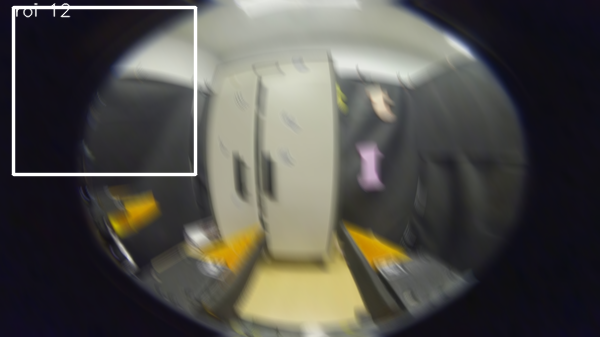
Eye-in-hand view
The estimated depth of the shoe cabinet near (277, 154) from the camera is 46.1 centimeters.
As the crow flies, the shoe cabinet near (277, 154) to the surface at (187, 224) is 117.1 centimeters.
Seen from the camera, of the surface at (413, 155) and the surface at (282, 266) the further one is the surface at (413, 155).
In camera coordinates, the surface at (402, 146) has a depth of 92.0 centimeters.
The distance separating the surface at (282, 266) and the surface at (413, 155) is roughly 121.2 centimeters.
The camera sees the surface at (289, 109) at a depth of 44.5 centimeters.
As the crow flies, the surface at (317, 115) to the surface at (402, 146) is 84.7 centimeters.
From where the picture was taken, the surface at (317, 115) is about 45.8 centimeters away.
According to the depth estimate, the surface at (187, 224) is 93.7 centimeters from the camera.
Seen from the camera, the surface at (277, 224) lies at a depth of 51.2 centimeters.
